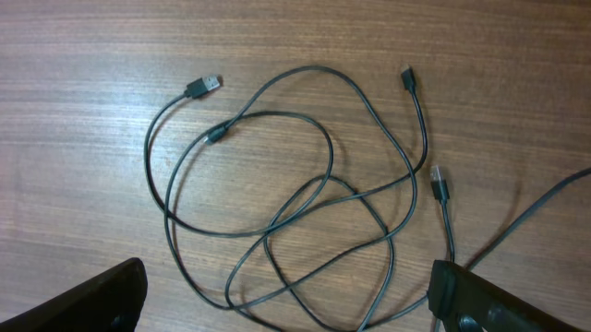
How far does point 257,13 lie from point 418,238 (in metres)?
0.26

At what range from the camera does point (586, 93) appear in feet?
0.81

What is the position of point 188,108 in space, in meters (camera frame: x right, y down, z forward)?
(-0.103, -0.056, 0.296)

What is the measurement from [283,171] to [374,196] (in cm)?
8.5

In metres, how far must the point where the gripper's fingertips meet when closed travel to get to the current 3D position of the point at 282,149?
0.19

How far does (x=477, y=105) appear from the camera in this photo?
0.26m

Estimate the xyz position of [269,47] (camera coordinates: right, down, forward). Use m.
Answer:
(-0.023, -0.113, 0.287)

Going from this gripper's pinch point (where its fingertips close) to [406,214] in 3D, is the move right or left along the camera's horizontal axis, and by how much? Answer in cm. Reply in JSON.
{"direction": "right", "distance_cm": 10.0}

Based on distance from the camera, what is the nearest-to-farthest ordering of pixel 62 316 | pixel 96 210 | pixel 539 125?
pixel 62 316 → pixel 539 125 → pixel 96 210

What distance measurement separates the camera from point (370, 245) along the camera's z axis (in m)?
0.26

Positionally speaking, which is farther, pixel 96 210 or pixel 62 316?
pixel 96 210

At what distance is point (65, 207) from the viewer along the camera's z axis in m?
0.31

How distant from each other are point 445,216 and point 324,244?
0.11 m

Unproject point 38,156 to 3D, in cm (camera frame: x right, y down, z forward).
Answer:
(-27.4, -0.9, 31.9)

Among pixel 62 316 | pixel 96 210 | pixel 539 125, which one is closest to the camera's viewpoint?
pixel 62 316

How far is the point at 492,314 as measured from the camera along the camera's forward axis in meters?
0.07

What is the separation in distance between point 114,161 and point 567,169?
413 mm

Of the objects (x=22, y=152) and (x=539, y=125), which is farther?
(x=22, y=152)

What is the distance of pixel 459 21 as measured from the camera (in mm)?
263

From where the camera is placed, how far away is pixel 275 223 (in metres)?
0.28

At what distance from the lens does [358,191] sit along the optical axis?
26.9cm

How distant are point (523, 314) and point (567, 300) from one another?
0.26 metres

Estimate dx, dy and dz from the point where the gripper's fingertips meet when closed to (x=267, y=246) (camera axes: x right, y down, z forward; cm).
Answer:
(-2.3, 4.1, 18.3)

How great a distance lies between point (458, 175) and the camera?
0.842 ft

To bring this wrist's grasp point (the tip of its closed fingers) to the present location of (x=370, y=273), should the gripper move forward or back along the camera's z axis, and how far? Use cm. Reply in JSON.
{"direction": "forward", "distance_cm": 16.8}

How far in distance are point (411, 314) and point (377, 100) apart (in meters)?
0.19

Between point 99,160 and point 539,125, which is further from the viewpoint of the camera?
point 99,160
